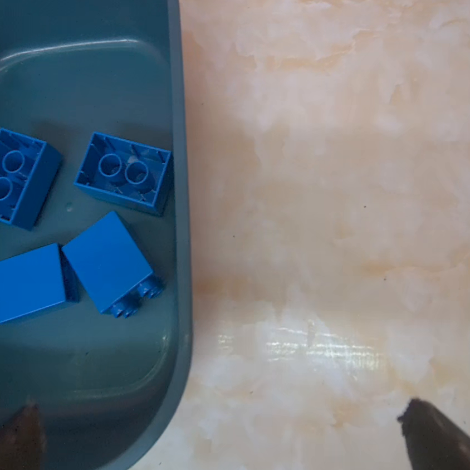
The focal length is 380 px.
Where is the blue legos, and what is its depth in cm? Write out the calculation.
Pixel: (108, 262)
Opposite edges: (86, 229), (128, 294)
Apparent size = sqrt((128 - 86)^2 + (294 - 229)^2) = 77 px
True size: about 3.8 cm
Distance from the camera = focal length * true size / apparent size = 380 * 3.8 / 77 = 18.8 cm
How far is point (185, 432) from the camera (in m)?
0.20
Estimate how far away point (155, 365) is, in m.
0.20
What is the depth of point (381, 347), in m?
0.20
